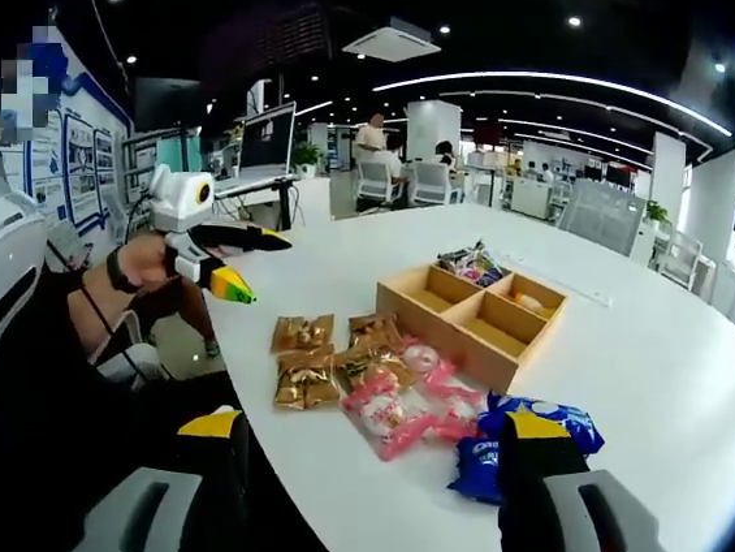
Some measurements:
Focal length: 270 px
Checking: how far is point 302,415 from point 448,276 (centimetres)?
27.0cm
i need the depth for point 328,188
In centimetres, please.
216.5cm
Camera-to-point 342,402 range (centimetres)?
22.8cm
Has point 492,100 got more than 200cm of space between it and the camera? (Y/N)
Y
